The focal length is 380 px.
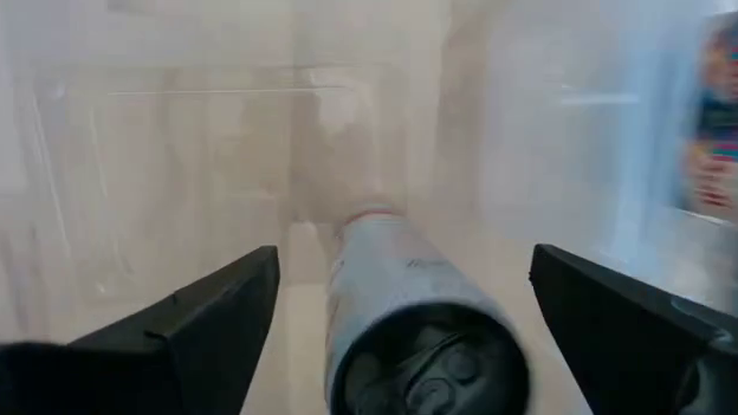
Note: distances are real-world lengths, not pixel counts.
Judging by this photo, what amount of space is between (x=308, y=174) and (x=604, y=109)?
21.0 centimetres

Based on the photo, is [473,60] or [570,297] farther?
[473,60]

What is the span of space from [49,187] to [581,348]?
26.1cm

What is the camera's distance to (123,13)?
19.9 centimetres

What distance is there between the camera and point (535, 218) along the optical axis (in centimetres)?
27.4

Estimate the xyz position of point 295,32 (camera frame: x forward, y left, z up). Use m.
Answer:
(0.217, 0.042, 0.100)

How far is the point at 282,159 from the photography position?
23.2cm

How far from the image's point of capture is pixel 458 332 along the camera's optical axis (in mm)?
110

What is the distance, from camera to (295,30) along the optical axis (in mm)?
217

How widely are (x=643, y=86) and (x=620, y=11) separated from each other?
0.181 ft

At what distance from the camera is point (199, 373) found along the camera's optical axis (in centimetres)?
6.9

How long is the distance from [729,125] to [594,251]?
120 millimetres

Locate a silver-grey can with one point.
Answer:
[407,318]

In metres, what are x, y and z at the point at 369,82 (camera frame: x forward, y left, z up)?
(0.231, 0.000, 0.076)

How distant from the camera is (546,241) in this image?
0.920 feet

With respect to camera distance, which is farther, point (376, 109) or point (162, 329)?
point (376, 109)

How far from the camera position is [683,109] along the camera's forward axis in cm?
27.2

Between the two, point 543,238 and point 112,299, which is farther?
point 543,238
